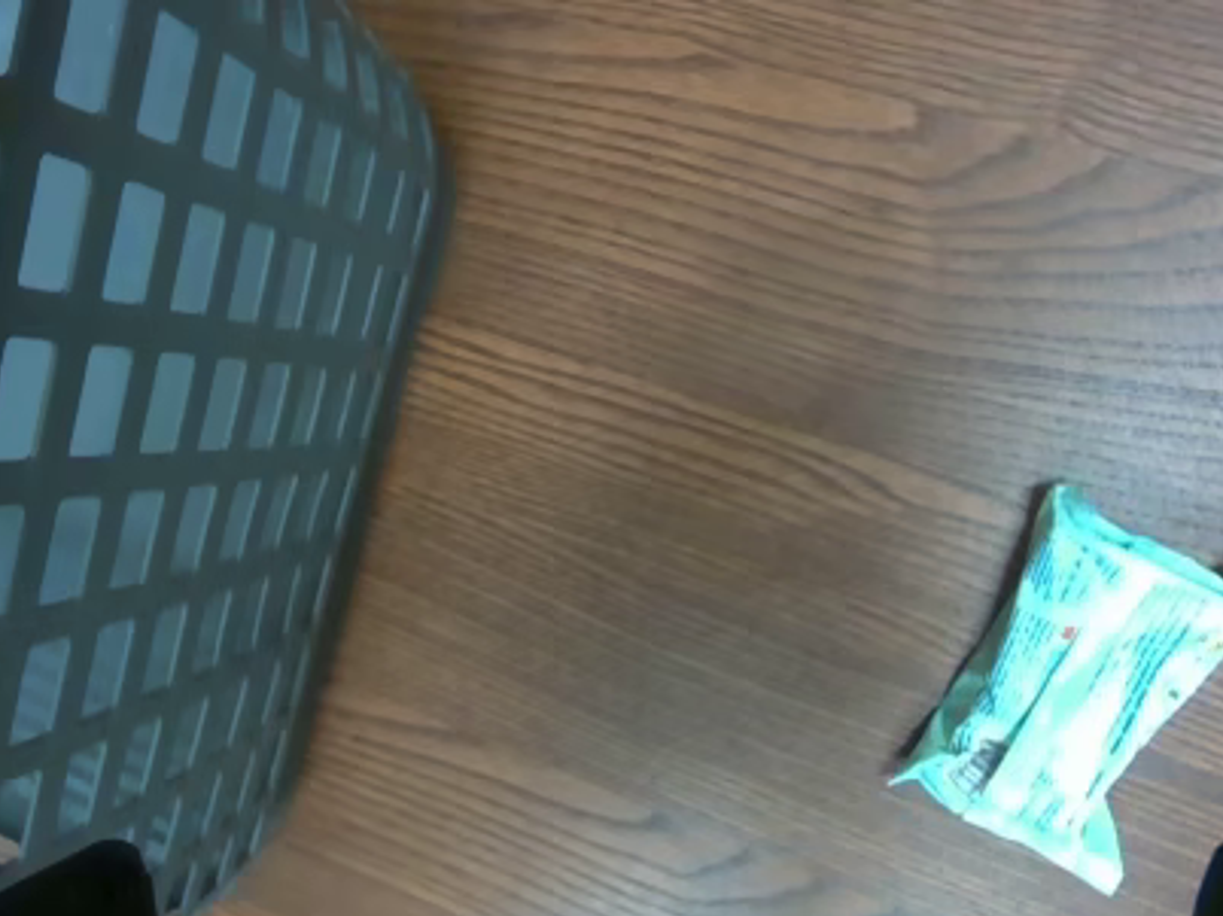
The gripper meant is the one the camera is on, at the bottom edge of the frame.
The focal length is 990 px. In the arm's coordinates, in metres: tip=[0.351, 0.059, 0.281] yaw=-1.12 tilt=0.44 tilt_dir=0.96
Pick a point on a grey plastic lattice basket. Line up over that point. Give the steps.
Grey plastic lattice basket: at (19, 543)
Spot straight below the gripper: (824, 581)
Gap right in the image ≈ -0.161 m
Gap up in the image ≈ 0.025 m
Image right, in the arm's axes = (cos(yaw), sin(yaw)) = (cos(-1.12), sin(-1.12)) = (0.436, -0.900)
Image up, in the arm's axes = (-sin(yaw), cos(yaw)) = (0.900, 0.436)
Move = gap right * image right + gap up * image up = -0.161 * (0.436, -0.900) + 0.025 * (0.900, 0.436) = (-0.048, 0.156) m
Target = tip + move = (0.351, 0.059) + (-0.048, 0.156) = (0.303, 0.215) m
Length of the move = sqrt((-0.048)^2 + 0.156^2) = 0.163 m
Lined up to begin with (within 0.02 m)? 0.163 >= 0.02, so no
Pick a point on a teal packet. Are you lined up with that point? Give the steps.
Teal packet: at (1121, 622)
Spot straight below the gripper: (824, 581)
Gap right in the image ≈ 0.102 m
Gap up in the image ≈ -0.009 m
Image right, in the arm's axes = (cos(yaw), sin(yaw)) = (cos(-1.12), sin(-1.12)) = (0.436, -0.900)
Image up, in the arm's axes = (-sin(yaw), cos(yaw)) = (0.900, 0.436)
Move = gap right * image right + gap up * image up = 0.102 * (0.436, -0.900) + (-0.009) * (0.900, 0.436) = (0.036, -0.096) m
Target = tip + move = (0.351, 0.059) + (0.036, -0.096) = (0.387, -0.037) m
Length of the move = sqrt(0.036^2 + (-0.096)^2) = 0.103 m
Lined up (within 0.02 m)? 0.103 >= 0.02, so no
